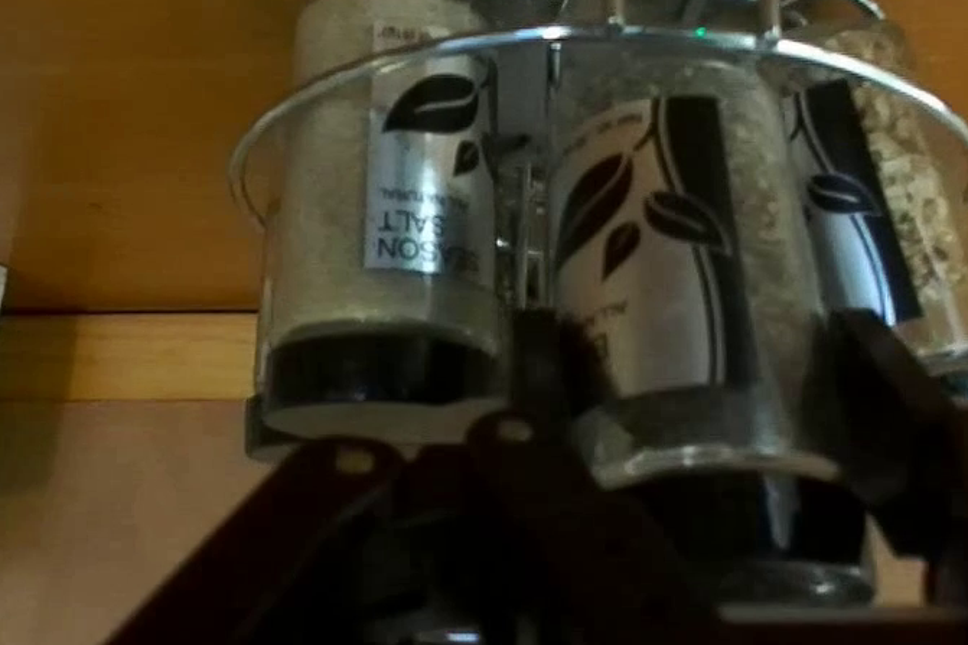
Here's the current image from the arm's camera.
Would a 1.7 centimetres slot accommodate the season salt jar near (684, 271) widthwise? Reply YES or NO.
NO
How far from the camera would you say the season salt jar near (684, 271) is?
15.4 centimetres
